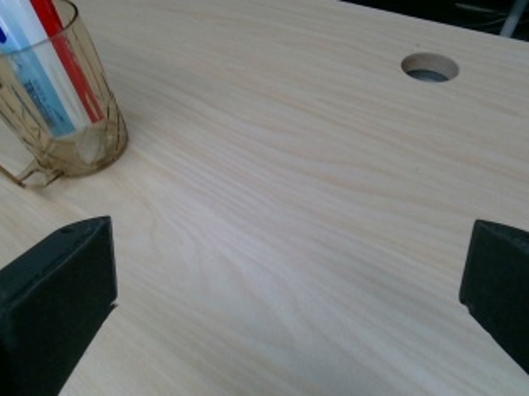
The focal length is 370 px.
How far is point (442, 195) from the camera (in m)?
0.238
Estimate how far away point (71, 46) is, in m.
0.216
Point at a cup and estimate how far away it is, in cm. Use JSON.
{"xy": [74, 153], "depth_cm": 25.8}
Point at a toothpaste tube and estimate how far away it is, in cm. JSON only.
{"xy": [57, 106], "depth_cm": 23.0}
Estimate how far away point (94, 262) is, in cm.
7.9
